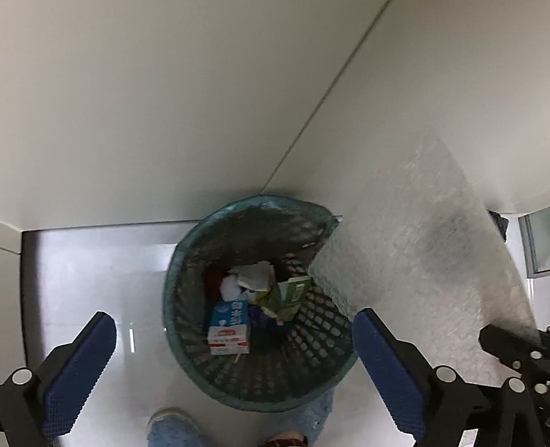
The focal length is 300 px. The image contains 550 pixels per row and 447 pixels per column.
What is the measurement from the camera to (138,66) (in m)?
0.150

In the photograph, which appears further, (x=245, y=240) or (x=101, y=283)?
(x=101, y=283)

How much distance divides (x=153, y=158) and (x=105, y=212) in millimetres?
193

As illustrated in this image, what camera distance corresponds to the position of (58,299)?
465mm

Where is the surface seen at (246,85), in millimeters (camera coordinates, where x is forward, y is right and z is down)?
(189, -17, -96)

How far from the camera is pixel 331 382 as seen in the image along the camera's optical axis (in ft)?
1.094

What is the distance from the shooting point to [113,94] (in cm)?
16.7

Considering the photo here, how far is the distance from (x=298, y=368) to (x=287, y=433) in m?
0.196

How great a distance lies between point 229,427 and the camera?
49.2 cm

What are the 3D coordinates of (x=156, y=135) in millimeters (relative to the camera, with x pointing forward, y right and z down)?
(229, -99, -77)

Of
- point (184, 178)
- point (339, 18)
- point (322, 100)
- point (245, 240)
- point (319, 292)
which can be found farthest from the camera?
point (319, 292)

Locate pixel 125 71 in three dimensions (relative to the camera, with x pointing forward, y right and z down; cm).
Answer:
(15.1, -9.0, -9.8)

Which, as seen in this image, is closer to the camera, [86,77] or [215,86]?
[86,77]

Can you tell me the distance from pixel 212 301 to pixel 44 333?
37.1 centimetres

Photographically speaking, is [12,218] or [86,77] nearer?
[86,77]

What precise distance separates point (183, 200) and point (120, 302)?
0.274 m

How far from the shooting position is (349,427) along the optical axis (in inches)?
21.77

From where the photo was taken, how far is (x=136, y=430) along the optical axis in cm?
44.3

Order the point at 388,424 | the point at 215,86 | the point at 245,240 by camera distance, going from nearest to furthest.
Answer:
the point at 215,86 < the point at 245,240 < the point at 388,424

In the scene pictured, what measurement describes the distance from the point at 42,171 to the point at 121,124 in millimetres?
126

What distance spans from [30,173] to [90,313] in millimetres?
355

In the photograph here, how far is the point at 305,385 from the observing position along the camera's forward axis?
0.344 metres

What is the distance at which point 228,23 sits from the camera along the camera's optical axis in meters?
0.133
